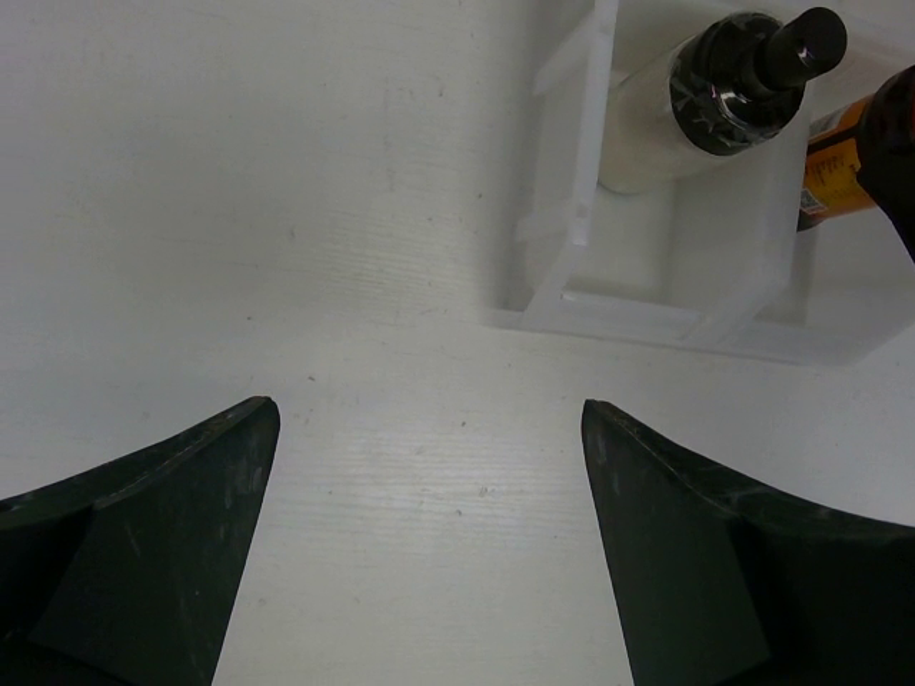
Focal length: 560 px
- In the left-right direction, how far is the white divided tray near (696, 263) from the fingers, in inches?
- It's 6 inches right.
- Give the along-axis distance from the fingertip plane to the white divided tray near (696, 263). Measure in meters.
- About 0.17 meters along the axis.
